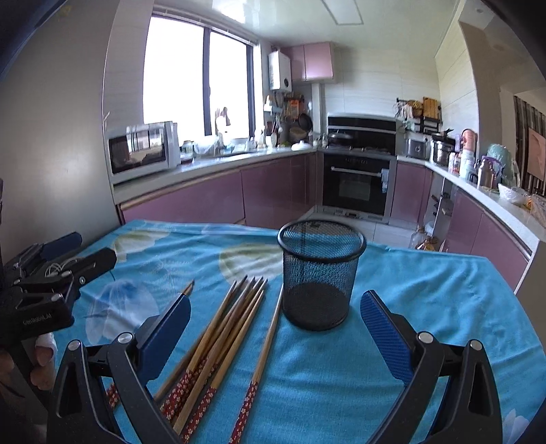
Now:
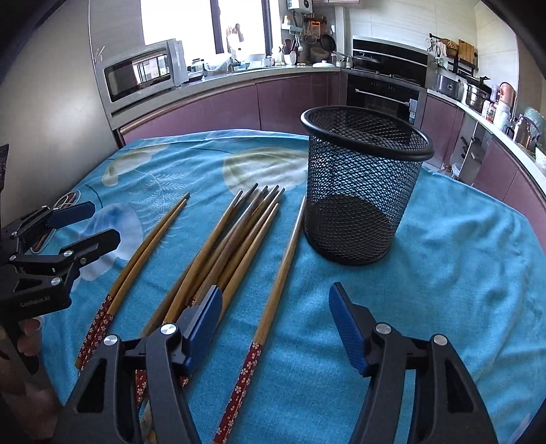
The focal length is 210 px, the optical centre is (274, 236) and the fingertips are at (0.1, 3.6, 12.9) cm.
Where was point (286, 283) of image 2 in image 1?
[271, 344]
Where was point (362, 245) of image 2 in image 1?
[325, 315]
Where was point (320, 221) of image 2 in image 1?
[294, 302]
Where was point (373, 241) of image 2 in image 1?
[333, 312]
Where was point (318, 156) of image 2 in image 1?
[290, 260]
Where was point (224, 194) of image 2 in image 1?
[222, 283]
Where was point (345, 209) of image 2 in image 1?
[308, 294]
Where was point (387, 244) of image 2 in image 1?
[344, 312]
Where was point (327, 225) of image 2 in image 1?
[299, 304]
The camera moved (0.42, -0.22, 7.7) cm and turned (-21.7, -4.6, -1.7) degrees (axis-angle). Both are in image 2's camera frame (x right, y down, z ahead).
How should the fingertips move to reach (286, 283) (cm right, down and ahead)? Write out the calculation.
In image 1: (271, 344)
Lens distortion: too large to triangulate
Estimated depth ≈ 15.0 cm
Right of the camera = (x - centre x) · depth / focal length = (286 - 274) · 15.0 / 210 = 0.9 cm
Down from the camera = (y - centre y) · depth / focal length = (283 - 236) · 15.0 / 210 = 3.4 cm
From the fingertips = (right, down, depth) - fingertips = (0.9, 3.4, 15.0) - (0.1, 3.6, 12.9) = (0.8, -0.2, 2.1) cm
Between the fingers? no
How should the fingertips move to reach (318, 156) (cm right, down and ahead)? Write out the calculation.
In image 1: (290, 260)
Lens distortion: too large to triangulate
Estimated depth ≈ 11.6 cm
Right of the camera ≈ 2.6 cm
Down from the camera ≈ -4.7 cm
From the fingertips = (right, down, depth) - fingertips = (2.6, -4.7, 11.6) - (0.1, 3.6, 12.9) = (2.5, -8.3, -1.3) cm
Between the fingers? no
